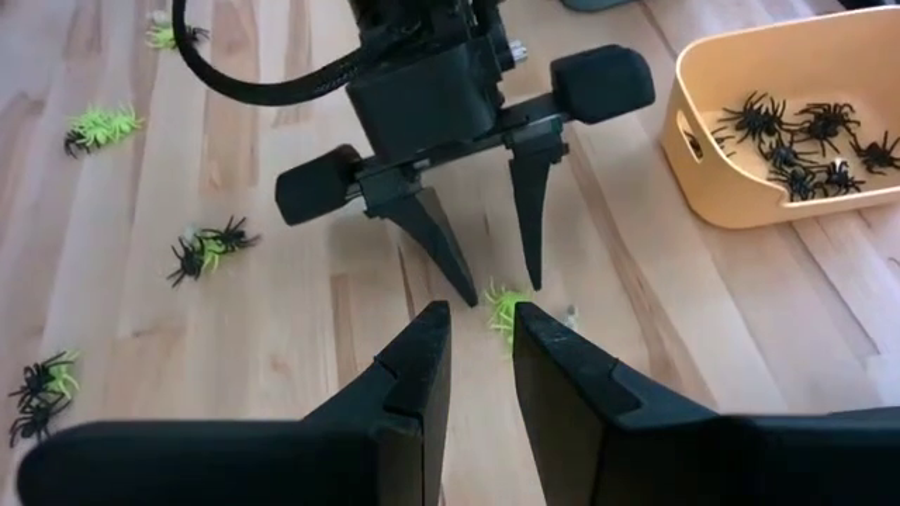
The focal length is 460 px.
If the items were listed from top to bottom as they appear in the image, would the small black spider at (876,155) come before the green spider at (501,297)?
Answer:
yes
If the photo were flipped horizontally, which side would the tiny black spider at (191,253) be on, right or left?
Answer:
right
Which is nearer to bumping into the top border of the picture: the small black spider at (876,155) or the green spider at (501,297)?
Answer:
the small black spider
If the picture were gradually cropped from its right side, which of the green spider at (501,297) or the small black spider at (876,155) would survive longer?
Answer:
the green spider
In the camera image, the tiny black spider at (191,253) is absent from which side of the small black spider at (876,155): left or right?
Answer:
right
